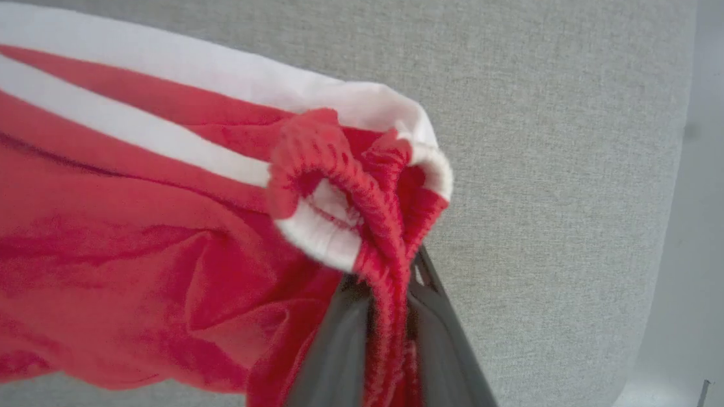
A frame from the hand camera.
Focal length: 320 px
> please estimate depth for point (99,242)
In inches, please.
5.2
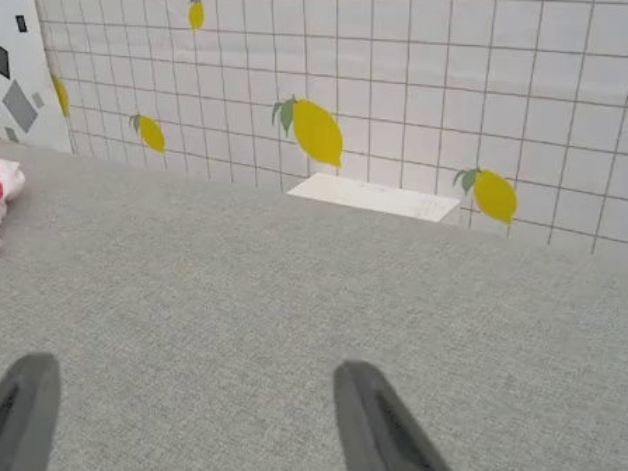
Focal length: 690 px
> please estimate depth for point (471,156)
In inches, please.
33.8
